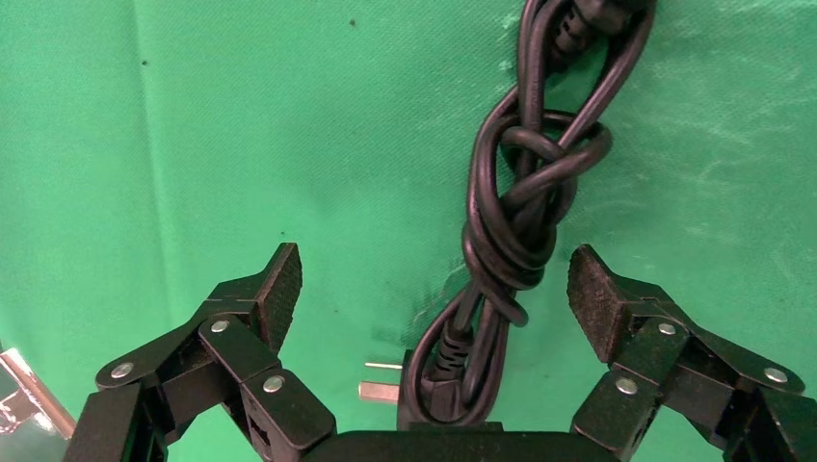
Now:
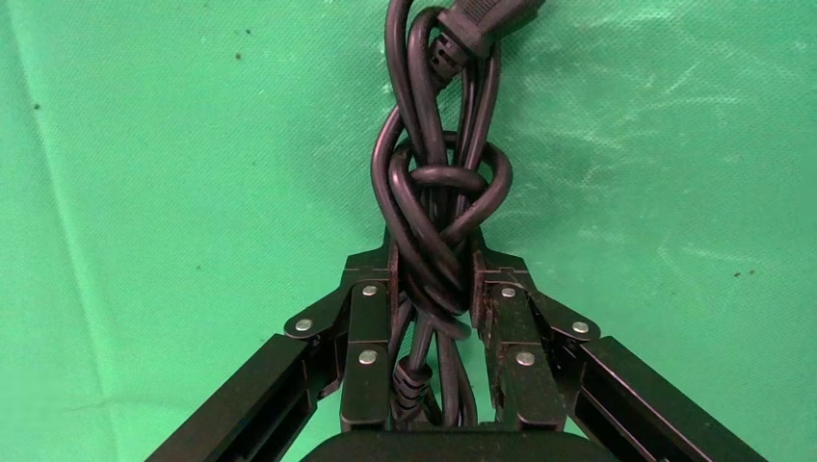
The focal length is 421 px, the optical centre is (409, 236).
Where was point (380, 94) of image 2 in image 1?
[495, 71]
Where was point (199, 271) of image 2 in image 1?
[283, 238]
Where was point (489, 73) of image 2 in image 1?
[630, 53]
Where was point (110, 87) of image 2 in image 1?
[218, 46]
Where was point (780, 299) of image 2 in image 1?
out of view
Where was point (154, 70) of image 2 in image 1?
[265, 32]
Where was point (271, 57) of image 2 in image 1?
[387, 25]
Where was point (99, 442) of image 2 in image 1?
hidden
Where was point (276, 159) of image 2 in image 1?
[377, 130]
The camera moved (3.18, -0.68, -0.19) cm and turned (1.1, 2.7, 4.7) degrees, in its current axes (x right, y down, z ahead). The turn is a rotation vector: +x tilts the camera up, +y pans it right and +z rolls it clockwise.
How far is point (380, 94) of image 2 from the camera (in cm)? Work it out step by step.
Same point in image 1: (495, 71)
Lens distortion: small
Without the rotation = (495, 71) rotated by (-1.1, -2.7, -4.7) degrees = (461, 76)
Shift in x = 461 - 380 = 81 px
Pixels from centre = 461 - 409 = 52 px
Depth = (focal length * move right - pixels from centre * move ahead) / shift = (421 * 3.18 - 52 * (-0.19)) / 81 = (1338.78 - (-9.88)) / 81 = 1348.66 / 81 = 16.7 cm
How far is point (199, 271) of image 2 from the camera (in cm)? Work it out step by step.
Same point in image 1: (283, 238)
Lens distortion: small
Without the rotation = (283, 238) rotated by (-1.1, -2.7, -4.7) degrees = (262, 257)
Shift in x = 262 - 199 = 63 px
Pixels from centre = 262 - 409 = -147 px
Depth = (focal length * move right - pixels from centre * move ahead) / shift = (421 * 3.18 - (-147) * (-0.19)) / 63 = (1338.78 - 27.93) / 63 = 1310.85 / 63 = 20.8 cm
